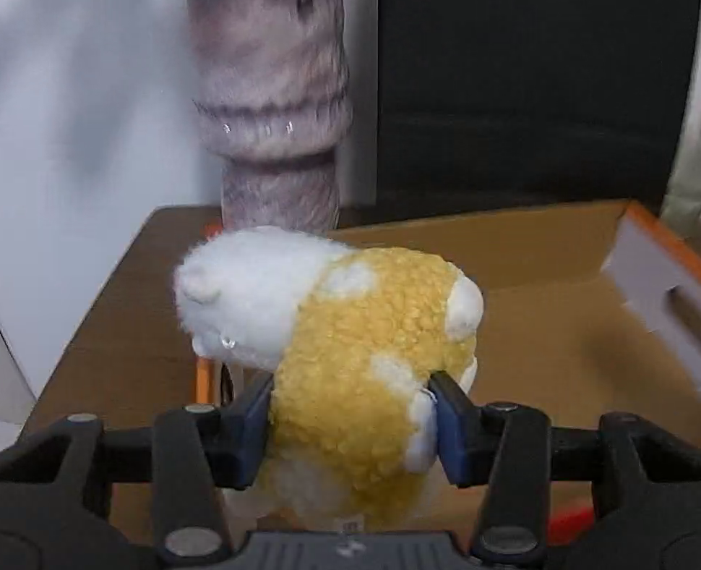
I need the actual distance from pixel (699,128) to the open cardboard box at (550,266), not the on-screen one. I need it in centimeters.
roughly 27.5cm

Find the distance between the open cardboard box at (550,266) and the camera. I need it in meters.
roughly 0.410m

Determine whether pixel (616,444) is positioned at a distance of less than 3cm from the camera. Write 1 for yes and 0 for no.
0

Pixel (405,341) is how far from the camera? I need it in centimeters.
roughly 13.7cm

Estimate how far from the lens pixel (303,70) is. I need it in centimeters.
roughly 36.9cm

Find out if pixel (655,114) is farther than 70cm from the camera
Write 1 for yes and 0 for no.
0

